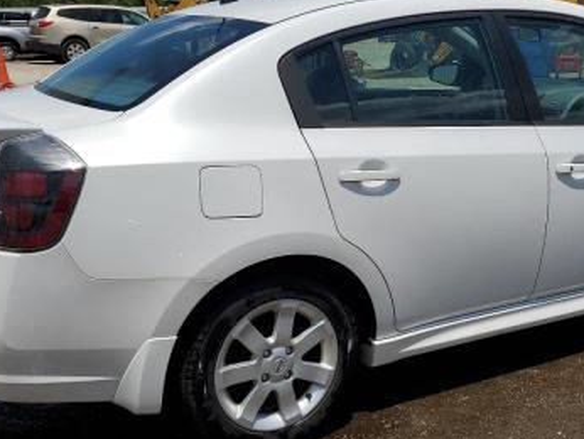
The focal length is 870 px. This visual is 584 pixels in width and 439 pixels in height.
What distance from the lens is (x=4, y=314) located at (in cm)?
280

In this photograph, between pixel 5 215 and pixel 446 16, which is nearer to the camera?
pixel 5 215

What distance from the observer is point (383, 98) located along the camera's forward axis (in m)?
3.31

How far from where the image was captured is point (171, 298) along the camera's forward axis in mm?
2871

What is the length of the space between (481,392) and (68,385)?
174 centimetres

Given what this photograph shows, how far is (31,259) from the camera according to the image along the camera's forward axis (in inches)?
109

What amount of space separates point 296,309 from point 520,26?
1571 millimetres

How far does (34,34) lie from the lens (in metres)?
25.6

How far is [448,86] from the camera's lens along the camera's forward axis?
346cm

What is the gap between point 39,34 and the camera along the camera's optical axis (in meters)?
25.4

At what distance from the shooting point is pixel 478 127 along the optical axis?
3.42m

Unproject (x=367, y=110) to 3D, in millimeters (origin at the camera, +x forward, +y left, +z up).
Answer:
(3240, -280, 405)

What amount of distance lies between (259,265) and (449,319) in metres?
0.91

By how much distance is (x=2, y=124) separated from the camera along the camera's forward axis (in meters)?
2.95

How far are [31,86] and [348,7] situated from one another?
4.74 ft

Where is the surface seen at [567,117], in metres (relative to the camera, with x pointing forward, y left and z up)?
(3.65, -1.18, 0.44)

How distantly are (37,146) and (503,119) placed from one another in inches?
70.4

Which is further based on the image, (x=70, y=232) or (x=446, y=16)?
(x=446, y=16)

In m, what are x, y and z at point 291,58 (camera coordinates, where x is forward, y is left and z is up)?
(3.14, 0.00, 0.58)

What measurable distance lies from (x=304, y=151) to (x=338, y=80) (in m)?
0.36
